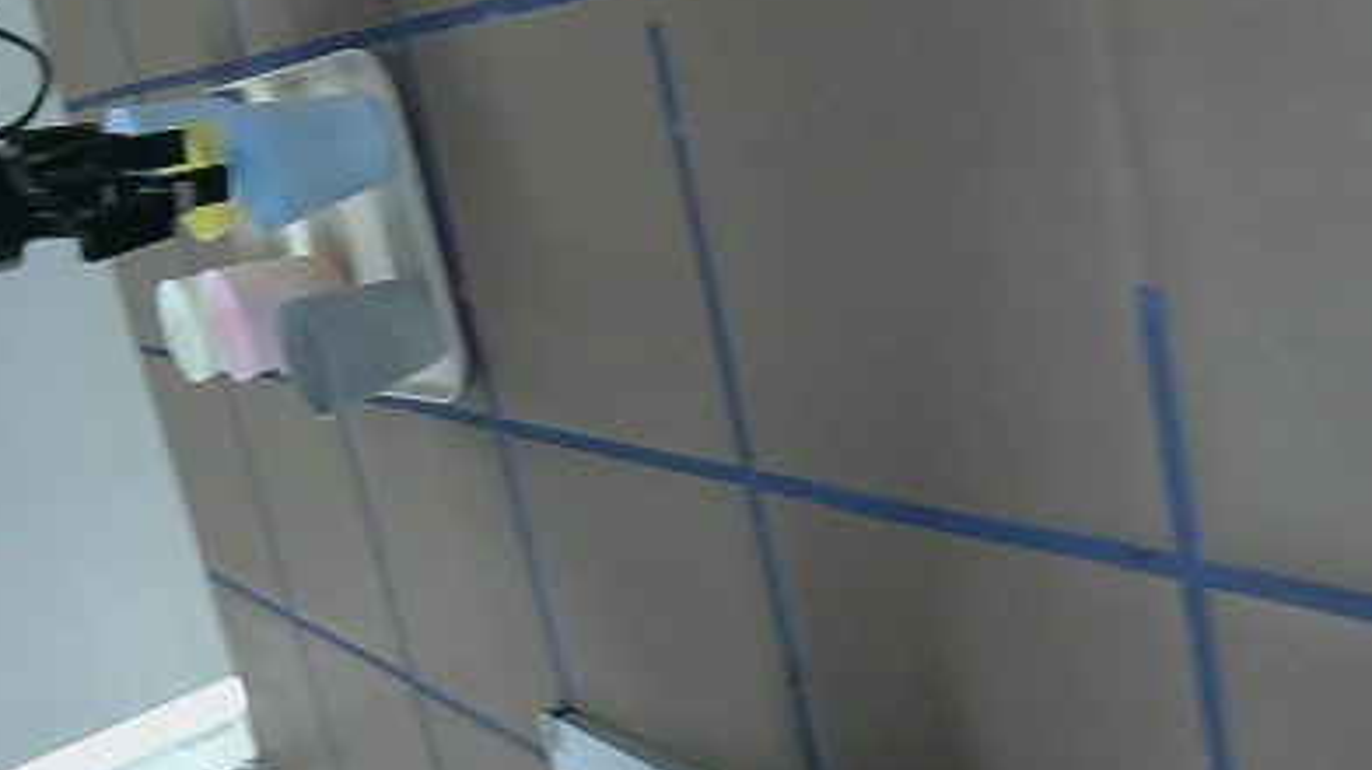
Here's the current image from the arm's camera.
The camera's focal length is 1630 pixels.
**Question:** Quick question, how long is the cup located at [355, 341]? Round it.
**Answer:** 10 cm.

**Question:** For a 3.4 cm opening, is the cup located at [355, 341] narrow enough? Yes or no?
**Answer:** No.

